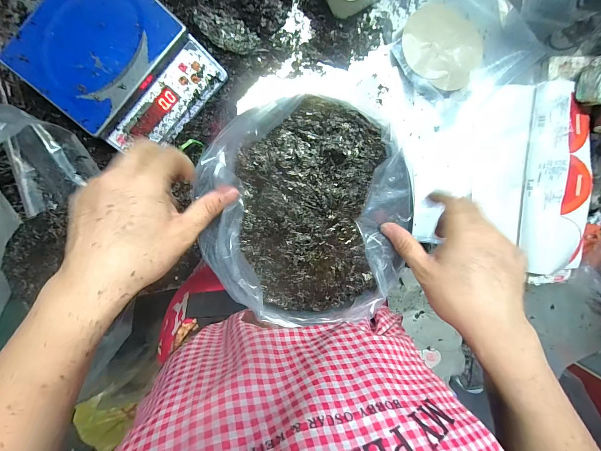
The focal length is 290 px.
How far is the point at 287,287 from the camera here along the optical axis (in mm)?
297

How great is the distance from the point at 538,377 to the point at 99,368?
30.21 inches

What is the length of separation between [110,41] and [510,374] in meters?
0.743

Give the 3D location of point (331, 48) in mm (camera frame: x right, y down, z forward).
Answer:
(71, -409, 658)

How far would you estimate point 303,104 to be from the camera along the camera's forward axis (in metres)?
0.260

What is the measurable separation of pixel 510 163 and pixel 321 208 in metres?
0.749

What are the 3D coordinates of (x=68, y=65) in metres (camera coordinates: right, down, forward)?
(-0.418, -0.287, 0.514)

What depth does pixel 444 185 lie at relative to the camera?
2.438 feet

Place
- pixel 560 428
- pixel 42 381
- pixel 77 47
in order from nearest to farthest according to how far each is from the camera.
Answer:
pixel 42 381
pixel 560 428
pixel 77 47

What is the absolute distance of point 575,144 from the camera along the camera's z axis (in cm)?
72.3

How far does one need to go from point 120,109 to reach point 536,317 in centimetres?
143.8

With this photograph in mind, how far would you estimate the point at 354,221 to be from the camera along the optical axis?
0.290m

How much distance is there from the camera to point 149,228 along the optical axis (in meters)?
0.214

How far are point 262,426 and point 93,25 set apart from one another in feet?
2.229

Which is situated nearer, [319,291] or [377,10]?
[319,291]

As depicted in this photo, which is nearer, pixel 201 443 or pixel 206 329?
pixel 201 443

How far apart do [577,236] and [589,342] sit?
588 millimetres

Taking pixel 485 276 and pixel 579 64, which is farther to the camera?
pixel 579 64

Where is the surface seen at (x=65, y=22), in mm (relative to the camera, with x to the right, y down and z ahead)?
(-417, -360, 506)

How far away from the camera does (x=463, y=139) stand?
2.461 feet

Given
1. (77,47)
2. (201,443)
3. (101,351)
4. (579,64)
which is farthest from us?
(579,64)

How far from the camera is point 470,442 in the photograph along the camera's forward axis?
0.602 feet

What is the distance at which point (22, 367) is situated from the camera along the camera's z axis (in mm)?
189
